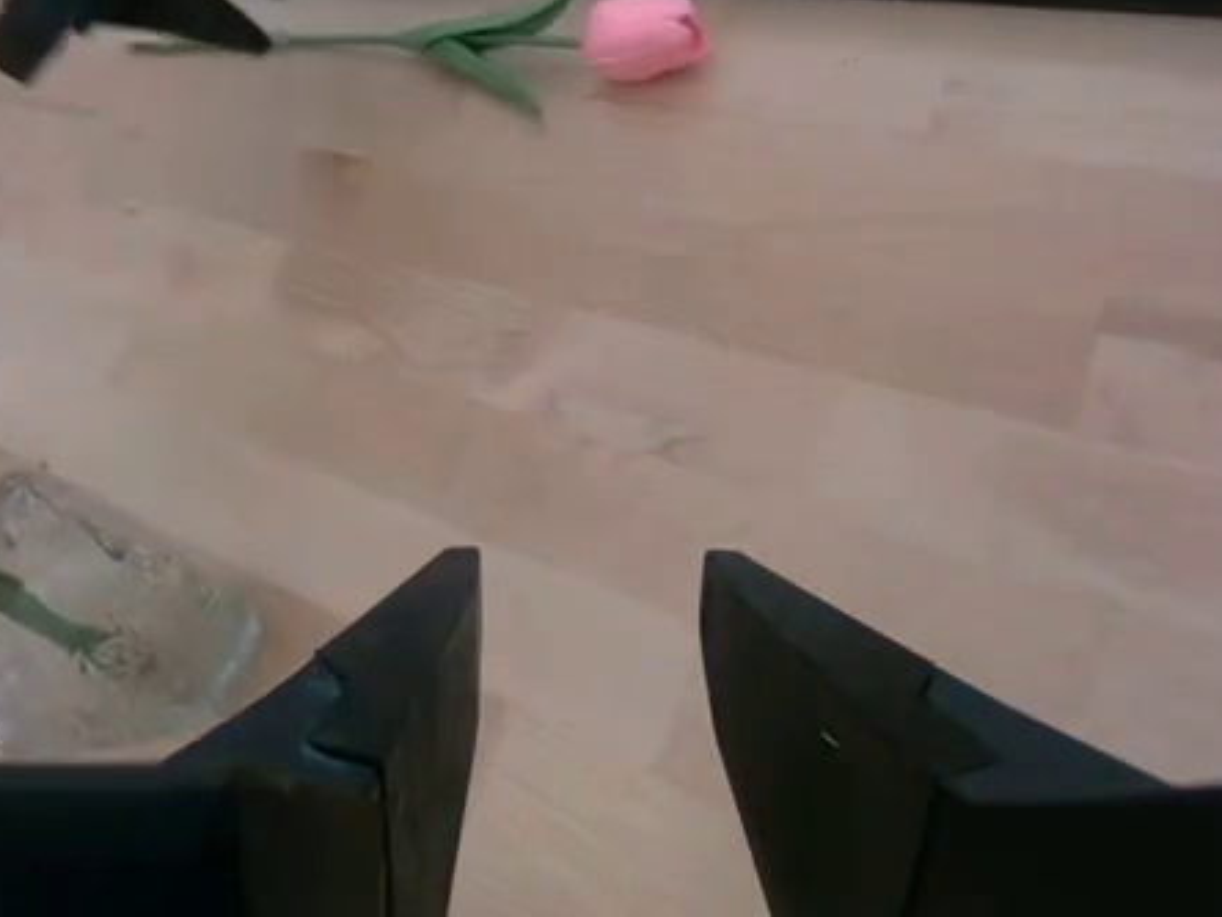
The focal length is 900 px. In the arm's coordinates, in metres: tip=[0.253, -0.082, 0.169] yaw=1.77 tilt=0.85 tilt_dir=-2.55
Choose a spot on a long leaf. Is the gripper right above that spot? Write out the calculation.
Long leaf: pixel (444, 50)
Going straight down, the gripper lands at: (791, 711)
Gap right in the image ≈ -0.121 m
Gap up in the image ≈ 0.295 m
Image right, in the arm's axes = (cos(yaw), sin(yaw)) = (cos(1.77), sin(1.77)) = (-0.198, 0.980)
Image up, in the arm's axes = (-sin(yaw), cos(yaw)) = (-0.980, -0.198)
Move = gap right * image right + gap up * image up = -0.121 * (-0.198, 0.980) + 0.295 * (-0.980, -0.198) = (-0.265, -0.177) m
Target = tip + move = (0.253, -0.082) + (-0.265, -0.177) = (-0.012, -0.259) m
Distance to move = sqrt((-0.265)^2 + (-0.177)^2) = 0.319 m
Lined up (within 0.02 m)? 0.319 >= 0.02, so no
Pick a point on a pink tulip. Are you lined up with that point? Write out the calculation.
Pink tulip: pixel (648, 39)
Going straight down, the gripper lands at: (791, 711)
Gap right in the image ≈ -0.023 m
Gap up in the image ≈ 0.253 m
Image right, in the arm's axes = (cos(yaw), sin(yaw)) = (cos(1.77), sin(1.77)) = (-0.198, 0.980)
Image up, in the arm's axes = (-sin(yaw), cos(yaw)) = (-0.980, -0.198)
Move = gap right * image right + gap up * image up = -0.023 * (-0.198, 0.980) + 0.253 * (-0.980, -0.198) = (-0.243, -0.073) m
Target = tip + move = (0.253, -0.082) + (-0.243, -0.073) = (0.010, -0.155) m
Distance to move = sqrt((-0.243)^2 + (-0.073)^2) = 0.254 m
Lined up (within 0.02 m)? 0.254 >= 0.02, so no
